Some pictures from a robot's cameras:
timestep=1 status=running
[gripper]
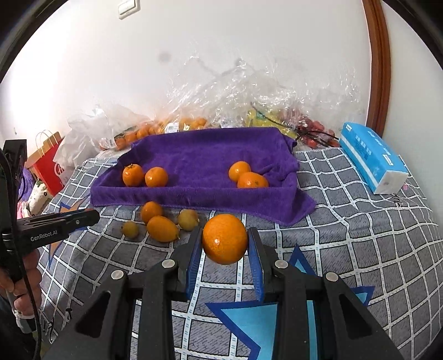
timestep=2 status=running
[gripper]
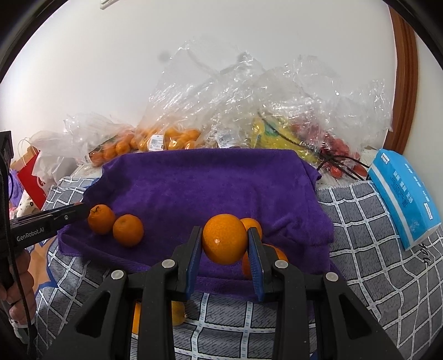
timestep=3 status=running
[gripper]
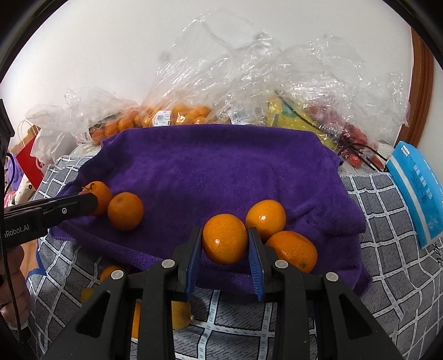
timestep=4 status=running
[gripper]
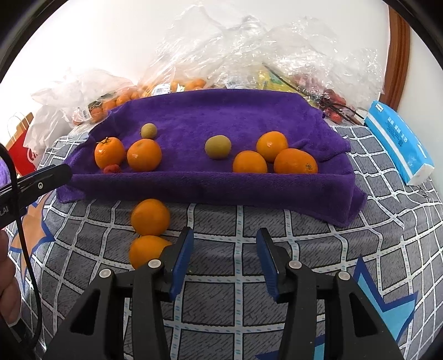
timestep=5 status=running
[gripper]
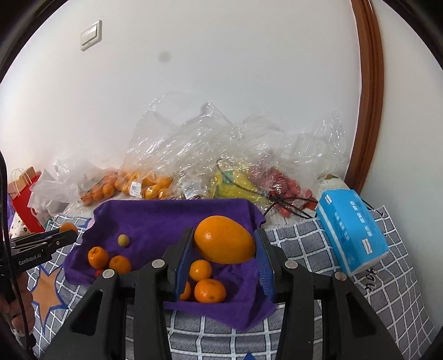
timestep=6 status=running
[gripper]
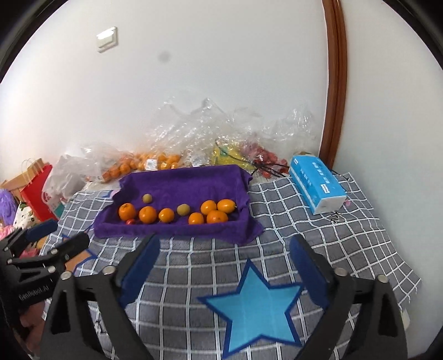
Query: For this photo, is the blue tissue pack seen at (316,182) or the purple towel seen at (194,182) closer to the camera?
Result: blue tissue pack
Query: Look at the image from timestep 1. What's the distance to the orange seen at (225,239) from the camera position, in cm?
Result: 10.1
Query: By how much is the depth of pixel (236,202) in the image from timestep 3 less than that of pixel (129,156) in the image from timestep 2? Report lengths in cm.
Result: 11.4
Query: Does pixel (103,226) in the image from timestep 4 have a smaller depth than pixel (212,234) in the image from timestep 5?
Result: No
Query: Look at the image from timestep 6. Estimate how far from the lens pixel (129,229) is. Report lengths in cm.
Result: 31.1
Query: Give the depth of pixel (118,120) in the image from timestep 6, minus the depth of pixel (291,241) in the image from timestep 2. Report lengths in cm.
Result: 33.5
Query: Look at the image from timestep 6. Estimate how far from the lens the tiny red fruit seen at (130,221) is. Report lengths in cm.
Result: 33.1
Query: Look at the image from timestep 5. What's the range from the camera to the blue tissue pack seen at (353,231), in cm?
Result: 20.2
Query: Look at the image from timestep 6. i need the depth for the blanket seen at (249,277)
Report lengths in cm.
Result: 25.3
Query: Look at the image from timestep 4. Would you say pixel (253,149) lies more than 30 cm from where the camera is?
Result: No
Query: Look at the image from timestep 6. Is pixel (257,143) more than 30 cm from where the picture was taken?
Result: Yes
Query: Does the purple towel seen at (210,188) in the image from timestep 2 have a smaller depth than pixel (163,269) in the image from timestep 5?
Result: No
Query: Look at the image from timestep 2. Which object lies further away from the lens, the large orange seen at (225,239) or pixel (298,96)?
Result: pixel (298,96)
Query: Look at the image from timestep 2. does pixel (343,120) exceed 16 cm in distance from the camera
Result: Yes
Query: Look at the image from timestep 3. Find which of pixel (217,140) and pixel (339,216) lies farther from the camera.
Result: pixel (217,140)
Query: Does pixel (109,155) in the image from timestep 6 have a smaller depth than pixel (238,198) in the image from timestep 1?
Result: No
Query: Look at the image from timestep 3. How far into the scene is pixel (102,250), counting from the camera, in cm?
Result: 11.3
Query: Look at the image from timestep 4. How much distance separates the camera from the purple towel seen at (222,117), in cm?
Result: 25.1
